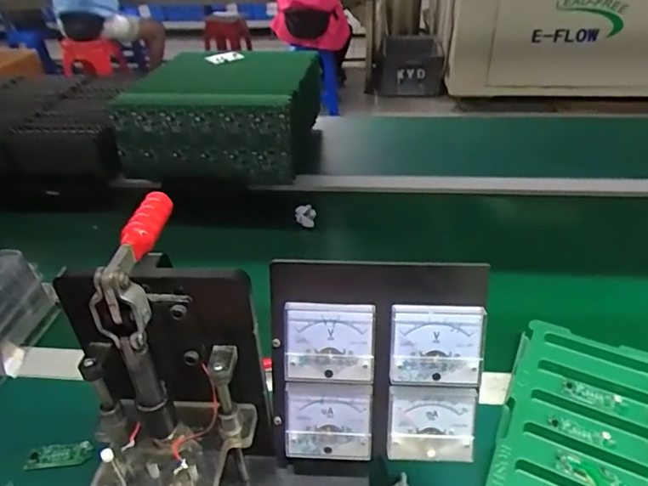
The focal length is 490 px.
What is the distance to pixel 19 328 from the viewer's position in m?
0.592

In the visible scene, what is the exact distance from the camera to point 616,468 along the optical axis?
17.18 inches

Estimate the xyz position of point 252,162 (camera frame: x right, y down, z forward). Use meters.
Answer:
(-0.121, -0.135, 0.828)

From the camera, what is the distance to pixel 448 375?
0.351 m

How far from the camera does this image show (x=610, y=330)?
2.043ft

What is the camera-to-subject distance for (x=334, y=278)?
351mm

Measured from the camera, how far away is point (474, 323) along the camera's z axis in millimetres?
346

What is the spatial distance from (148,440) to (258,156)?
55.8 centimetres

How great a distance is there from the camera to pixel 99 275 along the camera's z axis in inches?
10.23

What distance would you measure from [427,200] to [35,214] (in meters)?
0.694

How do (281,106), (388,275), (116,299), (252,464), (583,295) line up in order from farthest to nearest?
(281,106), (583,295), (252,464), (388,275), (116,299)

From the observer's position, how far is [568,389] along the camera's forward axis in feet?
1.644

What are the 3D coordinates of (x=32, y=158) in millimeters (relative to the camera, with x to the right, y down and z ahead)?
(-543, -158, 921)

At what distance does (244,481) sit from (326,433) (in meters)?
0.082

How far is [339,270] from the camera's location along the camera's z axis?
35.0 cm

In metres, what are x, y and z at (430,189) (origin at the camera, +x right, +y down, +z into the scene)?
(0.187, -0.093, 0.863)

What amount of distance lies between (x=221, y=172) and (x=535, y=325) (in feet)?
1.834

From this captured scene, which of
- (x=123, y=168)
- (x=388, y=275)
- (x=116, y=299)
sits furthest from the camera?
(x=123, y=168)

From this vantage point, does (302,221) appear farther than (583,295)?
Yes

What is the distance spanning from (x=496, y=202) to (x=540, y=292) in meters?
0.260

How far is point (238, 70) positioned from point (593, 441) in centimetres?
88.4

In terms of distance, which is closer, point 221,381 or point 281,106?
point 221,381

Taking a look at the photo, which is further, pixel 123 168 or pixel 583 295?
pixel 123 168
